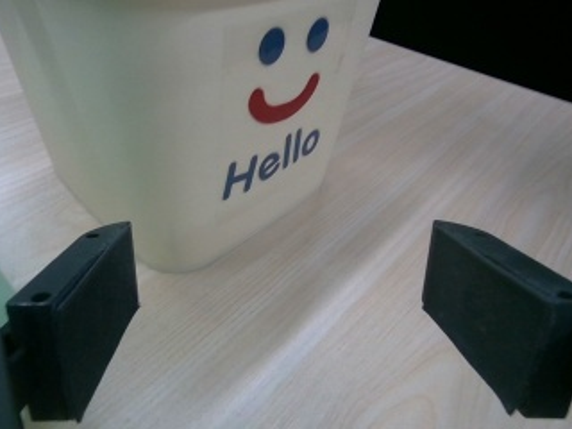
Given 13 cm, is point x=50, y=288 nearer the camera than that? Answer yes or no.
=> yes
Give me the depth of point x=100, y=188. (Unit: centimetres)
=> About 18.0 cm.
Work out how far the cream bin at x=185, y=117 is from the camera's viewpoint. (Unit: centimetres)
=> Around 13.5 cm.
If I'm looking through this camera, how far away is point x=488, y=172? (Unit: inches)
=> The camera is 12.0 in from point x=488, y=172.
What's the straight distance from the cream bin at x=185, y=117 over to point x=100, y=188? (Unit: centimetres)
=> My estimate is 7.4 cm.
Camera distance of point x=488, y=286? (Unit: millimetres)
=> Somewhere near 80 mm.
